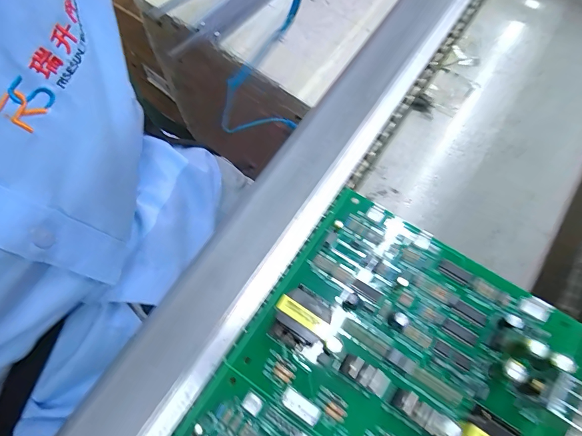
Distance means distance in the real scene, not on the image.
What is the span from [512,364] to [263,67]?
1.695 feet

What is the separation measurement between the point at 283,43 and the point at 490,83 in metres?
0.323

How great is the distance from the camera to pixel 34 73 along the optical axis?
0.168 meters

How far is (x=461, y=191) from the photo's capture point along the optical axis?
1.200 ft

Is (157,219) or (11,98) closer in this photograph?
(11,98)

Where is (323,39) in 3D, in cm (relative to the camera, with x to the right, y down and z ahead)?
(5.1, -28.4, 60.2)

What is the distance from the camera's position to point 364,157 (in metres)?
0.265

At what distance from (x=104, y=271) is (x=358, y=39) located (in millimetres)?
541

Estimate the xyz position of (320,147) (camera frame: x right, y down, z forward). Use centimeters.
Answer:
(1.9, -4.7, 25.2)

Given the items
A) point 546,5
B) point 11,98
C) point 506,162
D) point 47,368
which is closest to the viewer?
point 11,98

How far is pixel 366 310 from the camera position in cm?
22.1

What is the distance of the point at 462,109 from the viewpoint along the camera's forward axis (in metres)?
0.402

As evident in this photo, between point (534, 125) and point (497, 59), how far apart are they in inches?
3.44

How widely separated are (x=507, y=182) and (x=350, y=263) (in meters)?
0.229

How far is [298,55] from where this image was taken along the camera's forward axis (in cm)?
59.2

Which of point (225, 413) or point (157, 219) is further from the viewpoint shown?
point (157, 219)

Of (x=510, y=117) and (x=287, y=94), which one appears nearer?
(x=510, y=117)

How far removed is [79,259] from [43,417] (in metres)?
0.177

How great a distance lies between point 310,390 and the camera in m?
0.205

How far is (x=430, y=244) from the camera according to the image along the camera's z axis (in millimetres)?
235

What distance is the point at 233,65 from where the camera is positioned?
607mm

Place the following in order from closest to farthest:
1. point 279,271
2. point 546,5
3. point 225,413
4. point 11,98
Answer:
point 11,98
point 225,413
point 279,271
point 546,5

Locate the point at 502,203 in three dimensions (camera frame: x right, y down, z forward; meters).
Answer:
(0.198, -0.014, 0.362)
